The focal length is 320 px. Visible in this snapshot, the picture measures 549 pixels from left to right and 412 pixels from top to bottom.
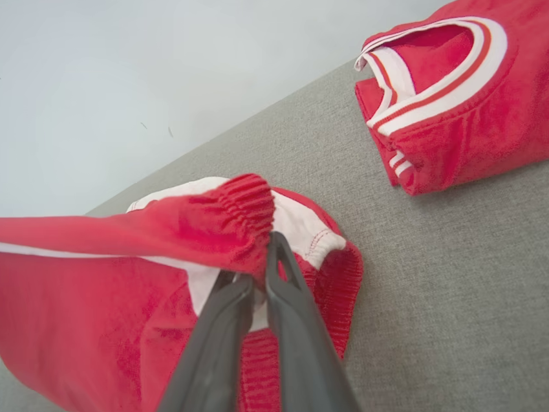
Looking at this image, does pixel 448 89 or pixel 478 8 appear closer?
pixel 448 89

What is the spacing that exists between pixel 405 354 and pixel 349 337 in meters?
0.026

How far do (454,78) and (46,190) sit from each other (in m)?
0.802

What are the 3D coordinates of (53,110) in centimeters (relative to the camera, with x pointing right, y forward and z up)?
(-39.7, 57.9, 17.2)

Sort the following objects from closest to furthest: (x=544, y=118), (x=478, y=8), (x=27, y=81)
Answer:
(x=544, y=118), (x=478, y=8), (x=27, y=81)

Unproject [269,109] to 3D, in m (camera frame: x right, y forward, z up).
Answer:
(-0.006, 0.399, 0.116)

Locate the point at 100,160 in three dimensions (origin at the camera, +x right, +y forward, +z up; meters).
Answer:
(-0.348, 0.641, 0.090)

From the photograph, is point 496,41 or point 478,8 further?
point 478,8

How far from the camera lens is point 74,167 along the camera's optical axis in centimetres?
65.5

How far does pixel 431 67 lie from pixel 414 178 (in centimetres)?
9.5

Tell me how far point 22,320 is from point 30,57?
506 mm

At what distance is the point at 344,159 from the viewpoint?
234 millimetres

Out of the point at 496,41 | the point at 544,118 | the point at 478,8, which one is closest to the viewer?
the point at 544,118

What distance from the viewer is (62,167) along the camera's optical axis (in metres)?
0.657

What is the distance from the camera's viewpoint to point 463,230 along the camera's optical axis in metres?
0.148

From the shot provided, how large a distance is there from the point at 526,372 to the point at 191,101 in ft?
1.827

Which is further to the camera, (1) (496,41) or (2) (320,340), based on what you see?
(1) (496,41)

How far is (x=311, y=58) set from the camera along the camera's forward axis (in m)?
0.496

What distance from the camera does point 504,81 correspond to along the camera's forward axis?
0.496ft

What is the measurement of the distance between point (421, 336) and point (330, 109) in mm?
224

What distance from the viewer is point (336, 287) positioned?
0.160 metres

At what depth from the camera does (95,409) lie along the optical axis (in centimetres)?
16.9

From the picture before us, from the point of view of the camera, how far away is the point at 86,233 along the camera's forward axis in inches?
6.11
